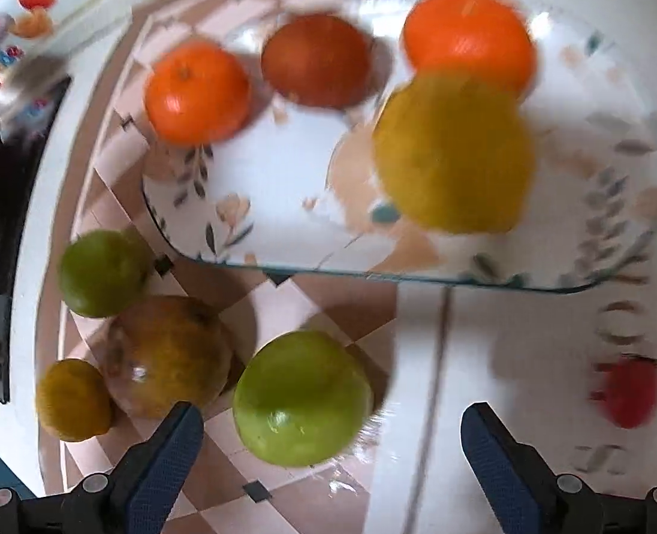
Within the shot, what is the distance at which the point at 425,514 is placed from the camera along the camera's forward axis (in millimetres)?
146

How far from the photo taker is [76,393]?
18.6cm

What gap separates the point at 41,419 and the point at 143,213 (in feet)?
0.534

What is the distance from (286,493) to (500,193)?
0.578 feet

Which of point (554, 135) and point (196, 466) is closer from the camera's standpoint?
point (554, 135)

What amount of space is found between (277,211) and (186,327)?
0.075 meters

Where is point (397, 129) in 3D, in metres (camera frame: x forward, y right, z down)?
(0.117, 0.023, -0.047)

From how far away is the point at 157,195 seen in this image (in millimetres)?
199

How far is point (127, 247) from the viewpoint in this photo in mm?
205

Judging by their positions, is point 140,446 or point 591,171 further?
point 591,171

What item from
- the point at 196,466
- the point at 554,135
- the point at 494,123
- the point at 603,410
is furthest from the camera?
the point at 196,466

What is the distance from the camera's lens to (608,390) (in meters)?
0.118

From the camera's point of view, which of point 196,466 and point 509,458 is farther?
point 196,466

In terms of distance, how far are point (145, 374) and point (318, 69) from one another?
15.4 cm

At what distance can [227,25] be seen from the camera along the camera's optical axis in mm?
251

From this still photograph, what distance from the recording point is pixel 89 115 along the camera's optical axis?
0.979ft

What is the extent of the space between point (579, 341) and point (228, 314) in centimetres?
18.1

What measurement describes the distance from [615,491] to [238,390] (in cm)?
19.0

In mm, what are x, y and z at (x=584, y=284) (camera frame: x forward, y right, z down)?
(117, 98, 4)

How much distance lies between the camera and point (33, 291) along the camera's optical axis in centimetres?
28.4

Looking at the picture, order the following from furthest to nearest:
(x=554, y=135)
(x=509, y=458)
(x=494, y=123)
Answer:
(x=554, y=135) > (x=494, y=123) > (x=509, y=458)

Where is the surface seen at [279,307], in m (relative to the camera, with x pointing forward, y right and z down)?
(0.189, -0.026, 0.021)

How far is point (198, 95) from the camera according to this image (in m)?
0.168
